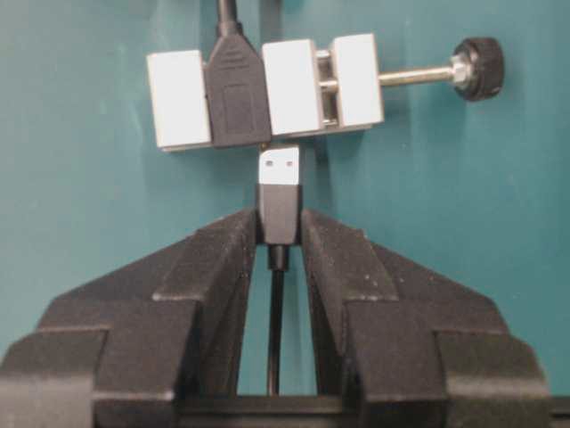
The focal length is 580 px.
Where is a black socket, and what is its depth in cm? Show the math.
Location: (237, 96)
Edge pixels: (228, 21), (242, 145)
Size in pixels = sqrt((242 - 228)^2 + (145 - 21)^2) = 125 px
True size ≈ 3.5 cm
Depth = focal length * true size / size in pixels = 580 * 3.5 / 125 = 16.2 cm
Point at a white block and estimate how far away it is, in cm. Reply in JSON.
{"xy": [294, 85], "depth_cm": 16.5}
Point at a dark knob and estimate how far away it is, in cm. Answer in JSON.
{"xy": [477, 69], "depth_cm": 17.3}
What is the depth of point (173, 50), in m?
0.181
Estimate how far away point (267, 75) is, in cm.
16.4
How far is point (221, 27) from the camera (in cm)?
16.4
